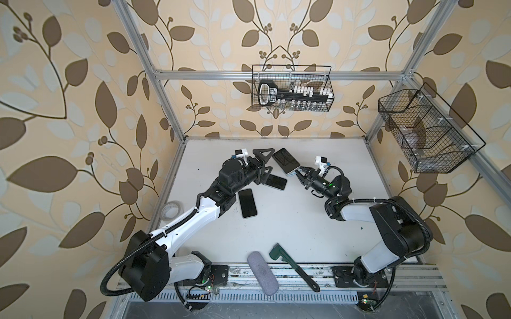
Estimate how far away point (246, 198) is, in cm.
95.8
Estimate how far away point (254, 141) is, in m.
1.24
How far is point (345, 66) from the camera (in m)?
0.91
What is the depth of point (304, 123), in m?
1.17
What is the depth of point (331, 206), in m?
0.72
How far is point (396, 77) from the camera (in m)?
0.93
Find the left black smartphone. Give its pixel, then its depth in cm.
(248, 205), 93.1 cm
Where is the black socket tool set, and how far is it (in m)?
(295, 97), 0.850 m
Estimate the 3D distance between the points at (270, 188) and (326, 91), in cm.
52.3
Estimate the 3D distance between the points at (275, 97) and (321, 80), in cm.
25.4
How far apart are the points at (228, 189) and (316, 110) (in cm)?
56.7
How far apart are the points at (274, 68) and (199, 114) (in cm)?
50.4
